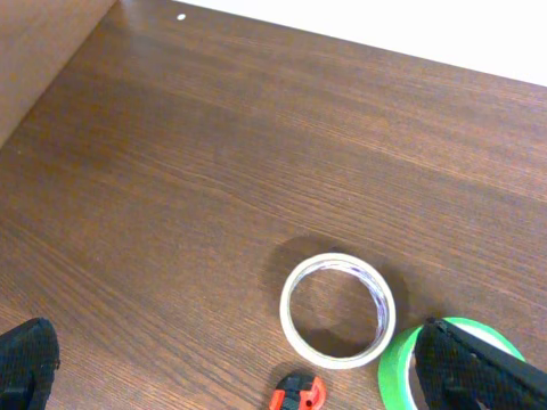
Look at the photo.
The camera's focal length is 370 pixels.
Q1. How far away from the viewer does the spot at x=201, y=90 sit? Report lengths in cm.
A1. approx. 43.6 cm

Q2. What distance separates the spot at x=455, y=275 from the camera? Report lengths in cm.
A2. approx. 34.4 cm

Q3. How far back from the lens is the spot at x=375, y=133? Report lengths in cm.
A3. approx. 41.0 cm

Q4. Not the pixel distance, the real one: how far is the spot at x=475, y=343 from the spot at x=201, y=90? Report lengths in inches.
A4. approx. 16.3 in

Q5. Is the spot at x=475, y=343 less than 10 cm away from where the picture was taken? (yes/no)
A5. yes

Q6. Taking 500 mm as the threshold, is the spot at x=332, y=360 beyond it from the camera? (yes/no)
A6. no

